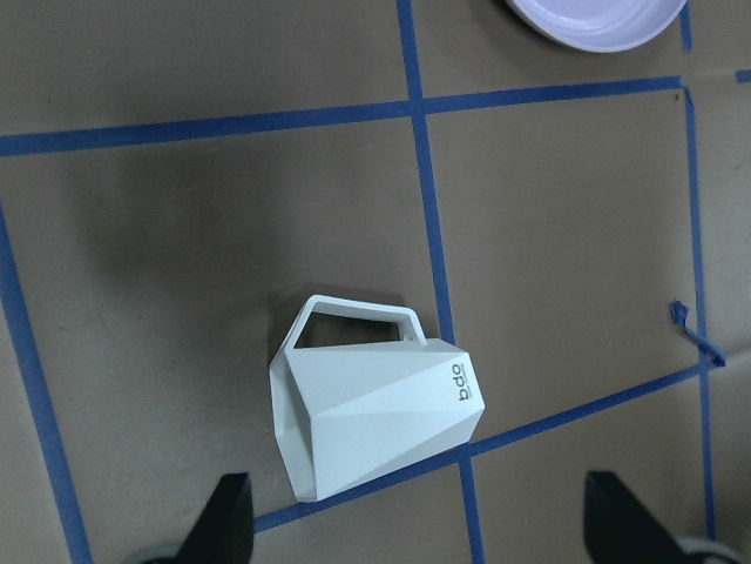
### Is the plate @ (599, 26) left or right of the gripper, and by how much? Give it in inches. No need to be exact.
The left/right displacement of the plate @ (599, 26) relative to the tool tip is 6 inches to the right.

### What's the distance to the plate @ (599, 26) from the camera position? Give it in inches. No need to be exact.
The estimated depth of the plate @ (599, 26) from the camera is 15 inches.

